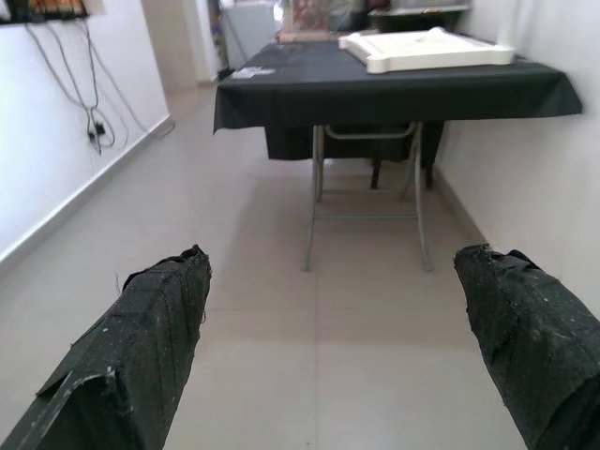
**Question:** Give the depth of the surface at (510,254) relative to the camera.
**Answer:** Somewhere near 9.3 cm.

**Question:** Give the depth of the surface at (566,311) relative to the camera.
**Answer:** Somewhere near 6.9 cm.

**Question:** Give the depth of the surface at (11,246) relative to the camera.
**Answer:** Somewhere near 159.9 cm.

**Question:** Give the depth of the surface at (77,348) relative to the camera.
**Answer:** Somewhere near 6.4 cm.

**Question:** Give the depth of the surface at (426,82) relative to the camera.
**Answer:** Somewhere near 87.0 cm.

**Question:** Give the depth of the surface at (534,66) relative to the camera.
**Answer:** Somewhere near 91.4 cm.

